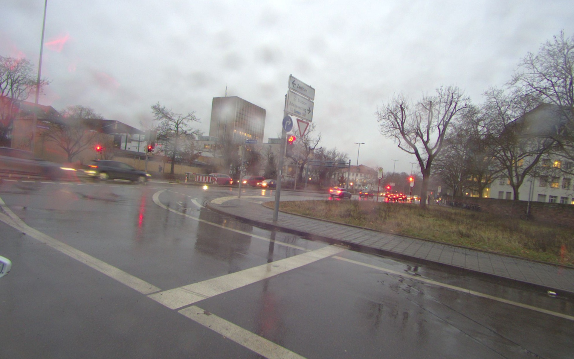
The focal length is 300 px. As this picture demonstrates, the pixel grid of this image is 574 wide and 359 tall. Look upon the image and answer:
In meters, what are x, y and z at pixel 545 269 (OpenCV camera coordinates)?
(6.85, 2.11, 7.87)

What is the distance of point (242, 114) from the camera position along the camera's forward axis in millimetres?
10939

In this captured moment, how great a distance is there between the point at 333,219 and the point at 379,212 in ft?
15.1

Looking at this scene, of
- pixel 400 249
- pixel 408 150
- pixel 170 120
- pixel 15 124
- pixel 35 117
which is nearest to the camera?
pixel 400 249

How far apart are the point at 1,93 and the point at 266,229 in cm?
986

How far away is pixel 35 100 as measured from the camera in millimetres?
12729

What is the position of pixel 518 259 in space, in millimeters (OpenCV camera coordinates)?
(6812, 2042, 8735)

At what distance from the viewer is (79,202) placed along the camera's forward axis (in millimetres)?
10284

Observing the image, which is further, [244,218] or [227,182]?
[227,182]

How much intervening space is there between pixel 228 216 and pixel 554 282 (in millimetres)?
9765

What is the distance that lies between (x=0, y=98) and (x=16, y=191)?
3.00 metres

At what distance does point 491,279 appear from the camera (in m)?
6.86

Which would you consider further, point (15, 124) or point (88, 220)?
point (15, 124)

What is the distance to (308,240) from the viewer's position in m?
8.82

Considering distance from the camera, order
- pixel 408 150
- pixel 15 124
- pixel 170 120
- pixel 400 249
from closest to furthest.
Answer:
pixel 400 249, pixel 15 124, pixel 408 150, pixel 170 120

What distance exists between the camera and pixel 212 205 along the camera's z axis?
13.6 meters

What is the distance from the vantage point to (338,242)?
8.81 metres

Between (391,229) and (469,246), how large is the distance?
2660mm

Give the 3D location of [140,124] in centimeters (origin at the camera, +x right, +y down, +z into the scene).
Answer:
(-2501, -1030, 4994)

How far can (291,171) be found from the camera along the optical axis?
67612 mm

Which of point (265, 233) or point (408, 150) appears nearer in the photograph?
point (265, 233)

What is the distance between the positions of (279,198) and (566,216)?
30.7 meters

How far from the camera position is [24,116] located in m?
12.7
